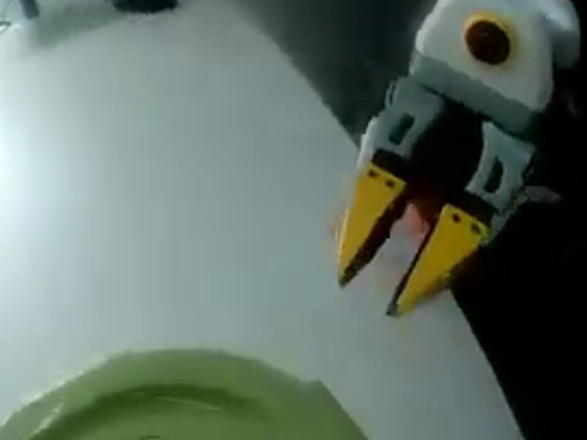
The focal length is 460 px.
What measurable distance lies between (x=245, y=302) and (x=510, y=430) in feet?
0.619

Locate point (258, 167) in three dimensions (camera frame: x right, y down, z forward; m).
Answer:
(-0.028, -0.043, 0.382)

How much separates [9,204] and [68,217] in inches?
2.51

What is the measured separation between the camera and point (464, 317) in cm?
29.3

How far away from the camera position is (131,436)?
153mm

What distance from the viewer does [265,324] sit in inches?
10.91

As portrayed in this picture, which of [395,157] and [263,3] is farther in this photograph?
[263,3]

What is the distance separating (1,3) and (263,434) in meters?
1.088

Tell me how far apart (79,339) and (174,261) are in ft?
0.276

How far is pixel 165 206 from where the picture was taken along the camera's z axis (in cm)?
34.2

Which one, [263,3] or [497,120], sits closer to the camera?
[497,120]

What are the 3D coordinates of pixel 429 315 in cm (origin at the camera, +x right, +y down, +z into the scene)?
(9.3, 5.9, 29.2)

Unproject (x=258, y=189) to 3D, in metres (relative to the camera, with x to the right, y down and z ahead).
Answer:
(-0.027, -0.024, 0.362)

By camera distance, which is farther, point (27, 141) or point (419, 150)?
point (27, 141)

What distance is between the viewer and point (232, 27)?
0.605m

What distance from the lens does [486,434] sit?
23.6cm

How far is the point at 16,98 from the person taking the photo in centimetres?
46.2

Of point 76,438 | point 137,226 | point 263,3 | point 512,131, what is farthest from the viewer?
point 263,3

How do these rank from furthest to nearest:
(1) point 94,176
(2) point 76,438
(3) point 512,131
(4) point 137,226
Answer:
(1) point 94,176
(4) point 137,226
(3) point 512,131
(2) point 76,438

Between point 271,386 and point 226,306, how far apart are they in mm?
119

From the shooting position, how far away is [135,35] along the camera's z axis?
1.908 ft

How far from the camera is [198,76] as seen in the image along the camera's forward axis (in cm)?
49.2

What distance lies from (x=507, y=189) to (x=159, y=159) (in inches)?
11.12
